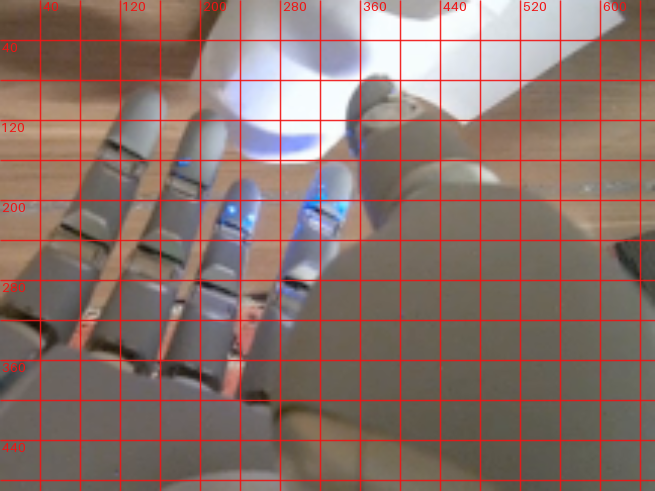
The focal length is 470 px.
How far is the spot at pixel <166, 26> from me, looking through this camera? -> 17.2 cm
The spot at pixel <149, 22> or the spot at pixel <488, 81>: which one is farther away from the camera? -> the spot at pixel <488, 81>
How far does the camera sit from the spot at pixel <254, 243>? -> 42.4 cm
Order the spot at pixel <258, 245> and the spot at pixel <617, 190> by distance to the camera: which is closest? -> the spot at pixel <258, 245>
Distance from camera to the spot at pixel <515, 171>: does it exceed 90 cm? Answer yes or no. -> no
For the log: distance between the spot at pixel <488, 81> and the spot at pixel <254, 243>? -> 22.4 cm
